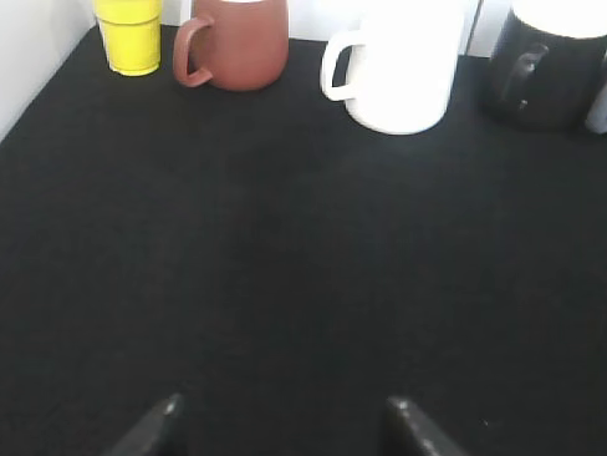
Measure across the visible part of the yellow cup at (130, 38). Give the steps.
True size ≈ 5.2 cm
Edge pixels: (102, 38), (161, 38)
Size in the image = 161 - 102 = 59 px
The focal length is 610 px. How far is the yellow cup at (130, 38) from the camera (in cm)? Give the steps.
Distance from the camera = focal length × true size / size in the image = 610 × 5.2 / 59 = 53.8 cm
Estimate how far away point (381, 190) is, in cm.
46.4
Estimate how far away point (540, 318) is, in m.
0.382
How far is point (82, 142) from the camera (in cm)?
49.0
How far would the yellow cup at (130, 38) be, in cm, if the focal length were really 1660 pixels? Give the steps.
Distance from the camera = focal length × true size / size in the image = 1660 × 5.2 / 59 = 146.3 cm
